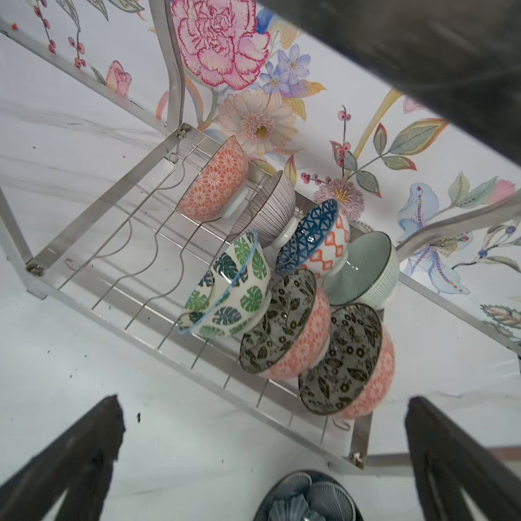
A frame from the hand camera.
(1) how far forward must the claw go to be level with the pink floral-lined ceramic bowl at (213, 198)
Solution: 26.0 centimeters.
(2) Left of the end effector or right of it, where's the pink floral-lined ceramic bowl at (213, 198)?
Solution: Left.
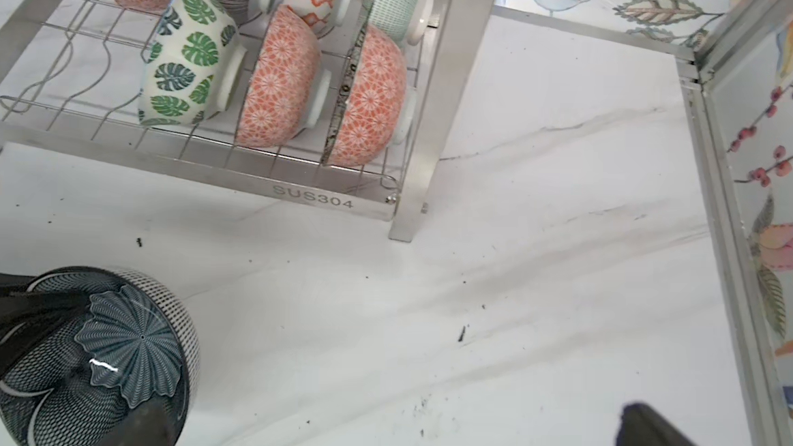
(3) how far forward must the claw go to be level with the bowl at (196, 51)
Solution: 27.9 centimeters.
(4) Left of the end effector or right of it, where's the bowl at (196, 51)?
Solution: Left.
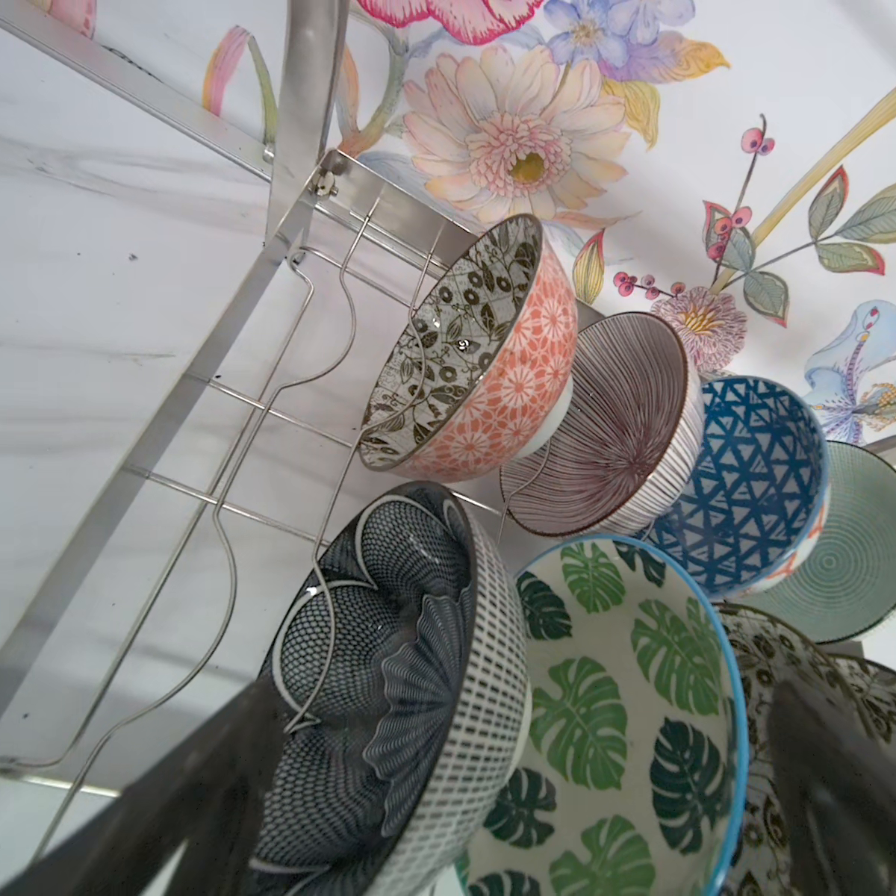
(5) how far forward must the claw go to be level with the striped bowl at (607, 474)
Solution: 16.5 centimeters.
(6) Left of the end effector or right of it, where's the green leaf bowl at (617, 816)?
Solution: Right.
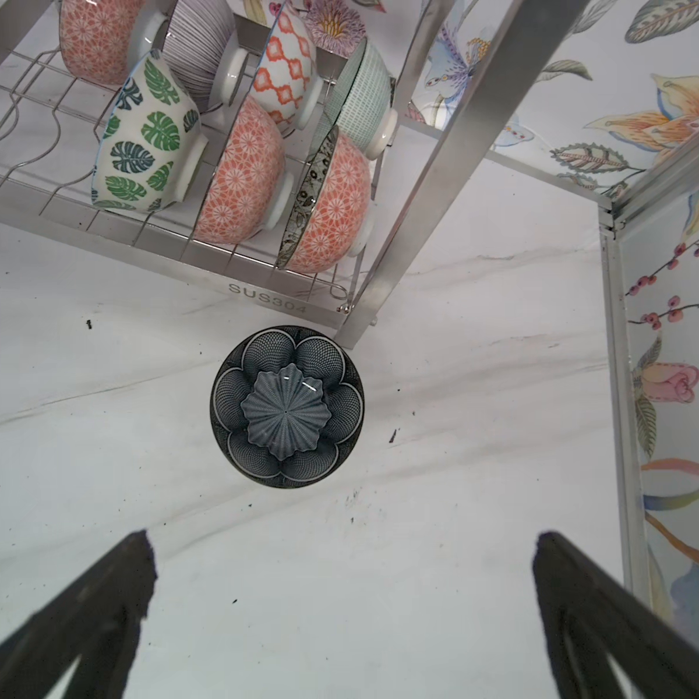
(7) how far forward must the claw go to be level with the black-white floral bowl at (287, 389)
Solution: 22.0 centimeters.
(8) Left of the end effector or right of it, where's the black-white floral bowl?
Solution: Left.
